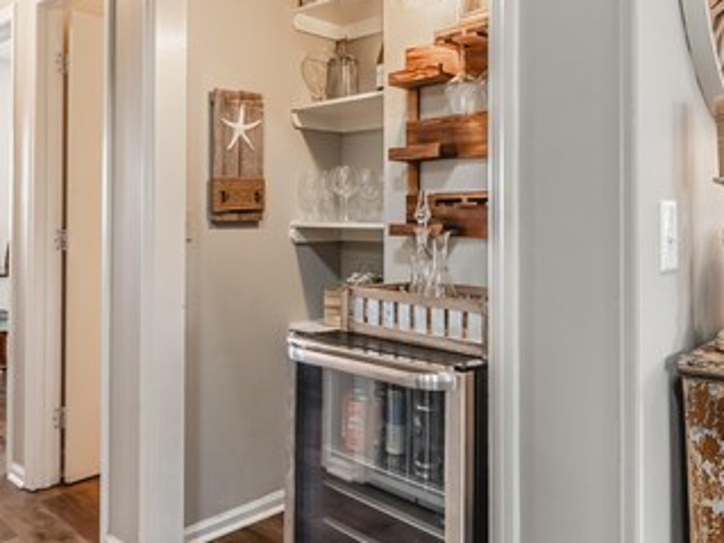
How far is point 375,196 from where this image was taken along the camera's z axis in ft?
9.05

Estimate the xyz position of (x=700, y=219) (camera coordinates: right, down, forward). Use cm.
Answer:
(71, -12, 144)

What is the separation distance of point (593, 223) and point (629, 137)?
6.2 inches

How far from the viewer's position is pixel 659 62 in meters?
1.20

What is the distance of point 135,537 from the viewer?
237cm

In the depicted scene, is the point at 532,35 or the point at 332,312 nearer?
the point at 532,35

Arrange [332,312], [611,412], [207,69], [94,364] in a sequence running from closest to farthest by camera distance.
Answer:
1. [611,412]
2. [332,312]
3. [207,69]
4. [94,364]

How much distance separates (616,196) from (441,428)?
2.38 feet

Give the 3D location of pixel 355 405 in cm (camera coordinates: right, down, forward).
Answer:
(-2, 36, 185)

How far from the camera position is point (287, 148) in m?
2.82

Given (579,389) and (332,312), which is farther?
(332,312)

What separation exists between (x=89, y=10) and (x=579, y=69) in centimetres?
277

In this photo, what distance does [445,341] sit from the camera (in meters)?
1.64

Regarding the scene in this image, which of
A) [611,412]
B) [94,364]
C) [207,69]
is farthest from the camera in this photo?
[94,364]

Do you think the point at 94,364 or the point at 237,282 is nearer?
the point at 237,282

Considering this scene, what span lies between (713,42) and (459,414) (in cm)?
91

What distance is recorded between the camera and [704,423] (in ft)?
4.17

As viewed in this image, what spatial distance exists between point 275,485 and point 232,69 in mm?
1752

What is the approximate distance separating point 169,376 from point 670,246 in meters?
1.65

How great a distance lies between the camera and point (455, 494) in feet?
4.81

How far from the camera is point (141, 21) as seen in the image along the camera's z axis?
2230 millimetres

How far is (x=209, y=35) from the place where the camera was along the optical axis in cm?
255

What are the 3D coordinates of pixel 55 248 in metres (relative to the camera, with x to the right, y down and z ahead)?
(-1.44, -0.11, 3.04)
